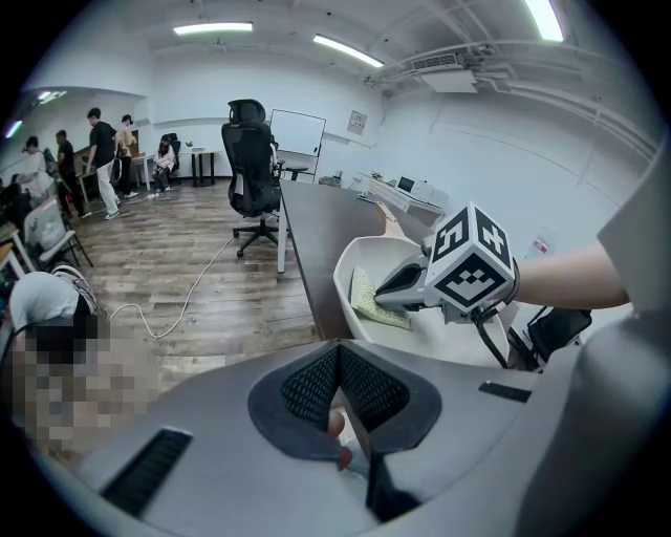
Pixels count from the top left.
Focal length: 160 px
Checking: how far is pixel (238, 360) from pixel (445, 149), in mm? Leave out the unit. 4031
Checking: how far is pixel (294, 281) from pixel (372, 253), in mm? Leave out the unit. 1141
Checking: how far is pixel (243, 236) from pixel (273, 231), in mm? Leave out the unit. 357
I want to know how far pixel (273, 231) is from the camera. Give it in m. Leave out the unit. 1.730
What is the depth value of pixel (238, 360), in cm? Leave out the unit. 74.5
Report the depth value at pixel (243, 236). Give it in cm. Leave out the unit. 166.9
